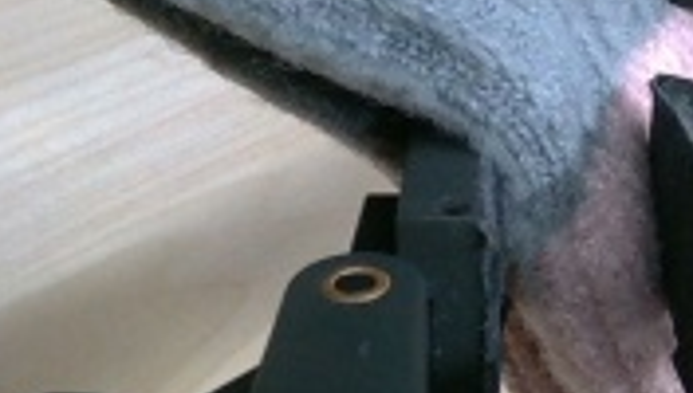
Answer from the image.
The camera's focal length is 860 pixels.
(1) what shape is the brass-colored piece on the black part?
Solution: a round ring
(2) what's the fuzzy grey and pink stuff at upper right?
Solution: soft fabric
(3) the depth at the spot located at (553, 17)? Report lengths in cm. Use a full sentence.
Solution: From the viewpoint of this photo, the spot located at (553, 17) is 9.0 centimeters away.
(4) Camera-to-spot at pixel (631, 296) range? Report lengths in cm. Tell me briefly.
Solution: The depth of the spot at pixel (631, 296) is 9.0 centimeters.
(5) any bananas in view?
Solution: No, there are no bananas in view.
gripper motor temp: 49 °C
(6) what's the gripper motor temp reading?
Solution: The gripper motor temp reads 49 °C.
